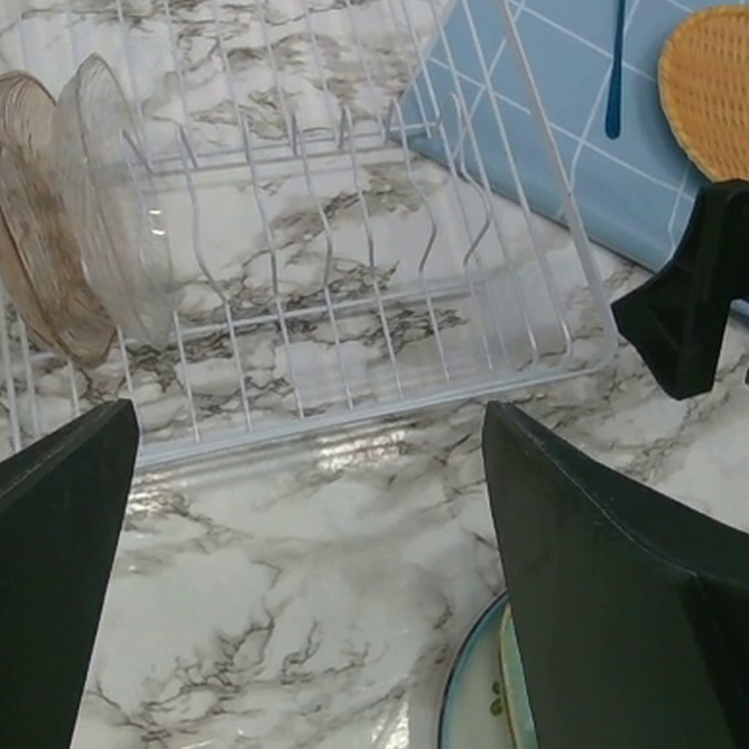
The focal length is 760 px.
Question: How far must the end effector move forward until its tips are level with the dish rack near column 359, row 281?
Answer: About 0.250 metres

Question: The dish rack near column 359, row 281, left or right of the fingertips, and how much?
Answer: Right 0.019 metres

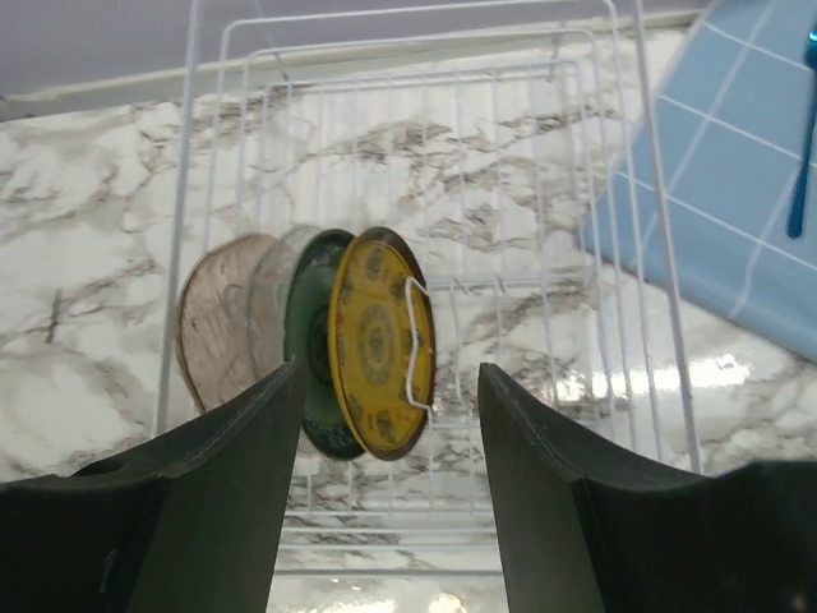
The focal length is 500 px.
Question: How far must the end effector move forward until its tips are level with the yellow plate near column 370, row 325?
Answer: About 0.124 metres

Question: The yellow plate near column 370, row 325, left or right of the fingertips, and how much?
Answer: Left 0.020 metres

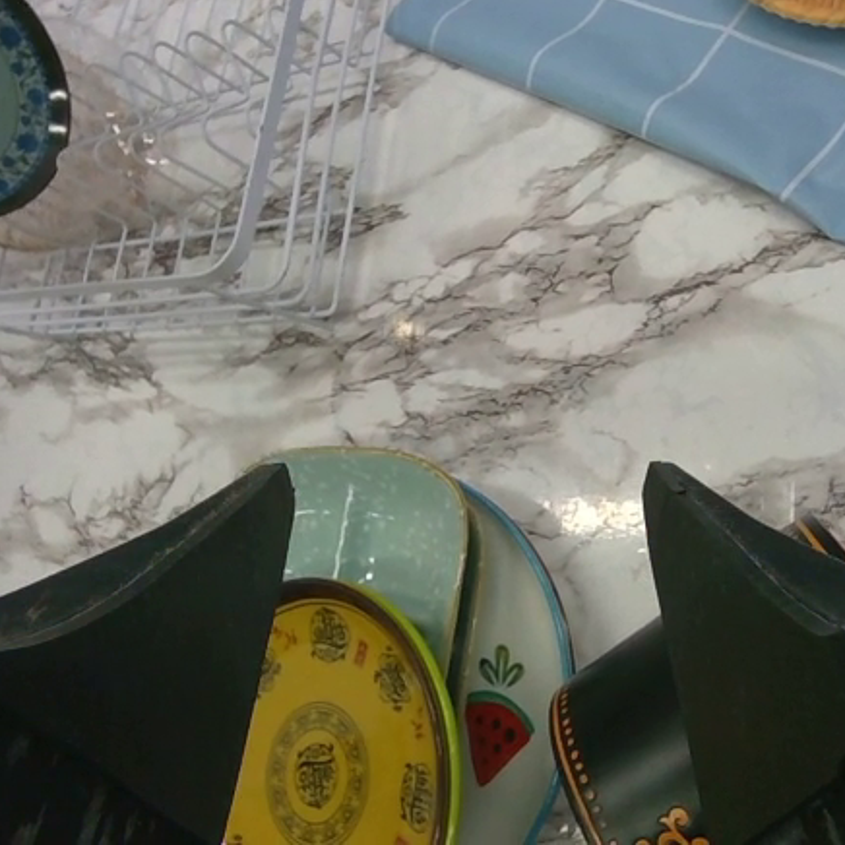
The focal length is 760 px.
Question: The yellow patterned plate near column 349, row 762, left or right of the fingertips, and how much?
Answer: Left 0.051 metres

